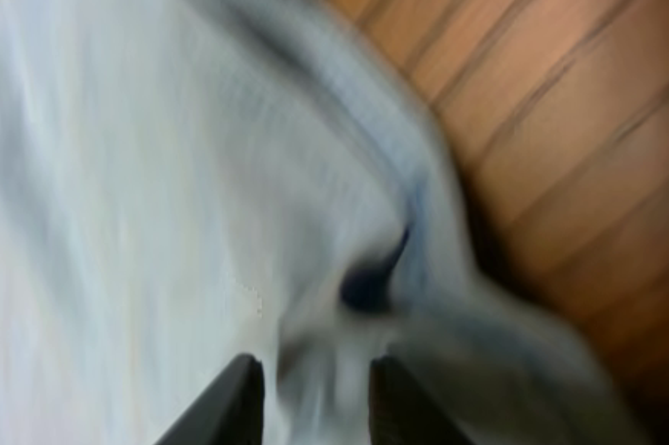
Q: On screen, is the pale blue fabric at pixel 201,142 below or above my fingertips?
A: Above
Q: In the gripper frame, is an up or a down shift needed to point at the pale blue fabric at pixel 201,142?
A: Up
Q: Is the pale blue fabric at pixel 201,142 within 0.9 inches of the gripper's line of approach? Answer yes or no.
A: No
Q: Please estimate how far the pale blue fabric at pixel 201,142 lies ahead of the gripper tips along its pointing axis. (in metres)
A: Approximately 0.036 metres
